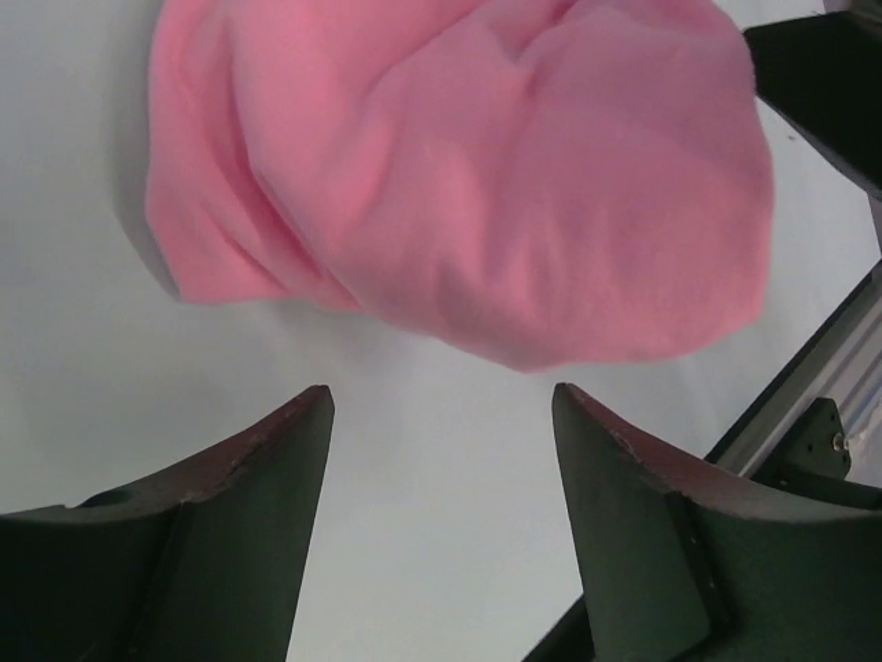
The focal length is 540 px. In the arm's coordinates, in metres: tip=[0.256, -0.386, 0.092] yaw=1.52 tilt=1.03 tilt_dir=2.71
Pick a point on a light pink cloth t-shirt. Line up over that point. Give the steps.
Light pink cloth t-shirt: pixel (528, 182)
Going straight down, the gripper lands at: (337, 386)
Gap right in the image ≈ 0.024 m
Gap up in the image ≈ 0.061 m
Image right, in the arm's axes = (cos(yaw), sin(yaw)) = (cos(1.52), sin(1.52)) = (0.051, 0.999)
Image up, in the arm's axes = (-sin(yaw), cos(yaw)) = (-0.999, 0.051)
Move = gap right · image right + gap up · image up = 0.024 · (0.051, 0.999) + 0.061 · (-0.999, 0.051) = (-0.060, 0.027) m
New position = tip + move = (0.256, -0.386) + (-0.060, 0.027) = (0.196, -0.359) m
Distance to move = √((-0.060)² + 0.027²) = 0.066 m
Already lined up (within 0.02 m)? 0.066 ≥ 0.02, so no
